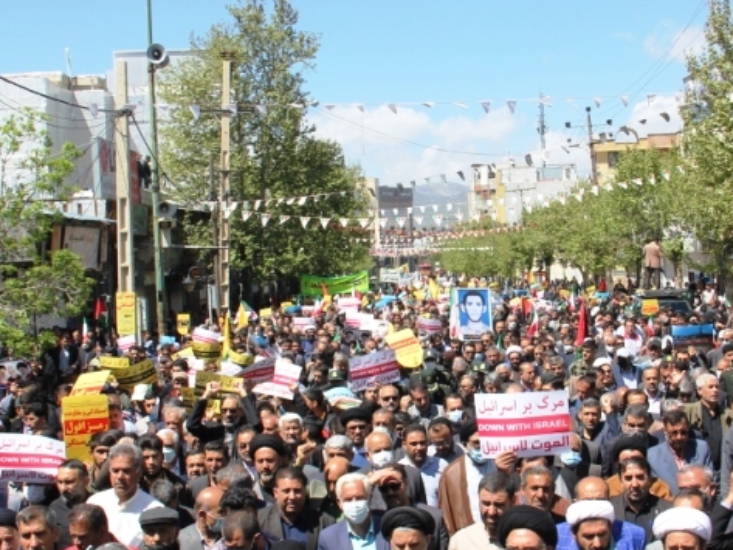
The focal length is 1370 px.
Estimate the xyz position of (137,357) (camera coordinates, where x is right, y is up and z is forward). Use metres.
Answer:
(-3.23, -1.16, 19.48)

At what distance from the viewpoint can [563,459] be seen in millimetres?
9044

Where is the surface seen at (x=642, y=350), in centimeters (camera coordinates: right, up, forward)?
(371, -102, 1824)

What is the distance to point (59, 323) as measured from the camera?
3168 centimetres

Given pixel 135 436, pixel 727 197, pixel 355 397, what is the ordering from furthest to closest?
pixel 727 197, pixel 355 397, pixel 135 436

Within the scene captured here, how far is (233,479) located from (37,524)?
233 cm

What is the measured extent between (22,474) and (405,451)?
264cm

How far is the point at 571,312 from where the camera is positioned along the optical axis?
30.0 meters

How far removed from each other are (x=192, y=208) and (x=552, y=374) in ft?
99.3

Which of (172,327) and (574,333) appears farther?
(172,327)

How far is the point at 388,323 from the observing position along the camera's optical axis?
2909 centimetres

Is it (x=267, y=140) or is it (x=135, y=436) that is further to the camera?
(x=267, y=140)

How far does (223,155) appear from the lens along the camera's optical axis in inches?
1378

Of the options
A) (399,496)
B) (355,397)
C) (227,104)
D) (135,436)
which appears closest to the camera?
(399,496)

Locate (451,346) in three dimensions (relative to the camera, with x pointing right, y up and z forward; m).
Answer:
(1.34, -1.12, 21.50)

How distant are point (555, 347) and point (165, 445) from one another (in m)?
10.5

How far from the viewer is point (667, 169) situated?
52.6 meters

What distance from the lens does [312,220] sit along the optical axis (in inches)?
1784

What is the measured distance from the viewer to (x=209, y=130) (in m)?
44.8

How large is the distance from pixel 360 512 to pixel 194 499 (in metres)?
1.91

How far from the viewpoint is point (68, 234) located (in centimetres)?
3467

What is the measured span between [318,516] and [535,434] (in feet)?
5.44

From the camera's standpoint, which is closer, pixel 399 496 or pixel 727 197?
pixel 399 496
